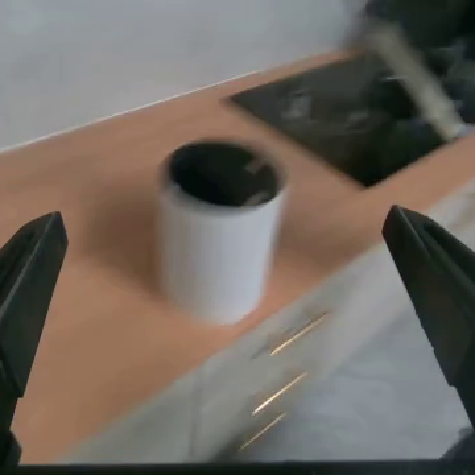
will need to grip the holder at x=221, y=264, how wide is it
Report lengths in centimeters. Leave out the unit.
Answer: 13.2
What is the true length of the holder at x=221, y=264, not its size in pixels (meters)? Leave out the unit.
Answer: 0.226
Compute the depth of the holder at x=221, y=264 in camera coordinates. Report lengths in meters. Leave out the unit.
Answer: 0.489
